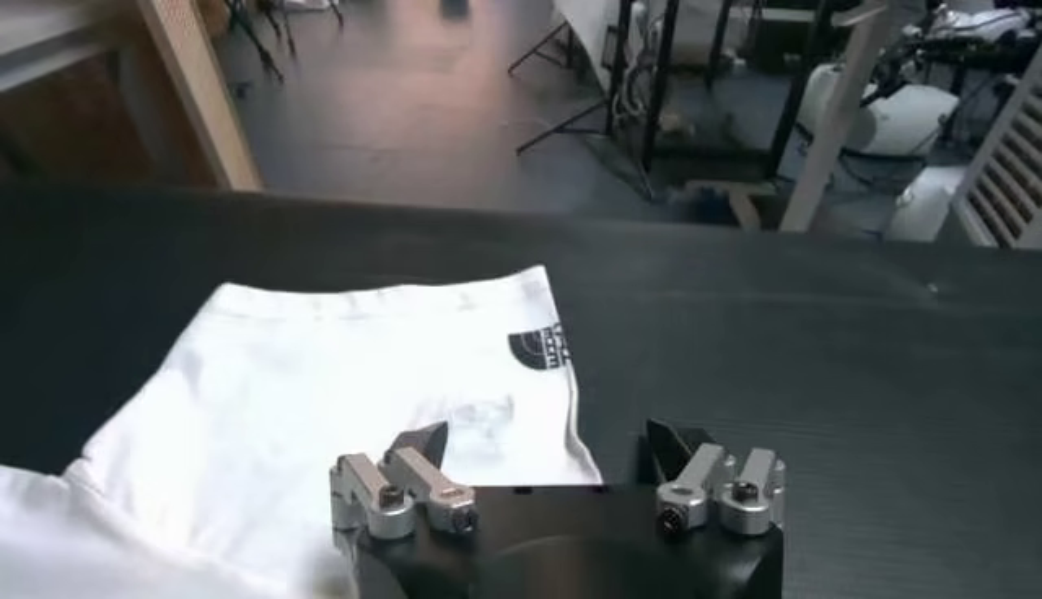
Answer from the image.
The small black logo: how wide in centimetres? 2.6
